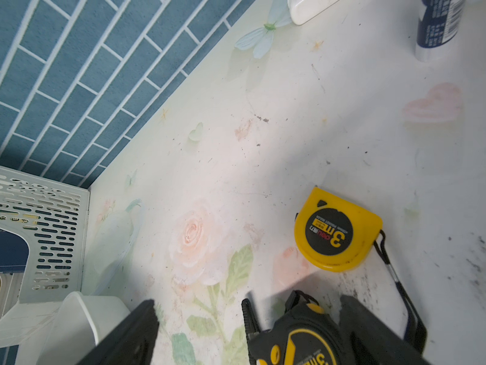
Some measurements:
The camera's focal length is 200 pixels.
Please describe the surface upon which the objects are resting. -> The objects are resting on a flat, whitish surface decorated with pale flowers and leaves.
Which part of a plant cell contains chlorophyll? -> Chlorophyll is contained in the chloroplasts of a plant cell.
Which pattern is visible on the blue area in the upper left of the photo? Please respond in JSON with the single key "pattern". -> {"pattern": "brick"}
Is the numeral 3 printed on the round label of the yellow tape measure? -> Yes, it is.
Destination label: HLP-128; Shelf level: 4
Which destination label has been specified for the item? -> The specified destination label is HLP-128.
To grab the black-and-yellow tape measure at (297, 341), do I steer left or right? -> Right
How far to the side of the end effector does the yellow tape measure at (334, 230) lie? -> 2.7 inches to the right
